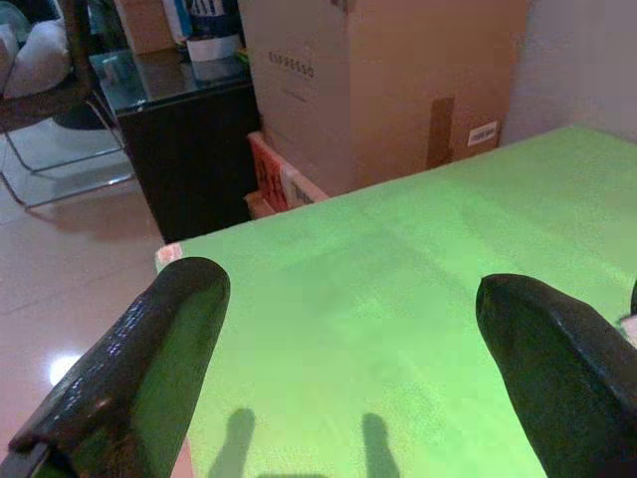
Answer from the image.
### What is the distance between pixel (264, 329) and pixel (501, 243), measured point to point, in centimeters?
23 centimeters

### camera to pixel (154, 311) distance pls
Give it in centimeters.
Close to 7 centimeters.

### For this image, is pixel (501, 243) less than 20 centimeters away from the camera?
Nope.

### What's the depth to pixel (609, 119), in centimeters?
Somewhere near 54 centimeters.

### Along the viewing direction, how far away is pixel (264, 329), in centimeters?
The camera is 30 centimeters from pixel (264, 329).

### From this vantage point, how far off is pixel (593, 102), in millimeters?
Somewhere near 552 millimeters.

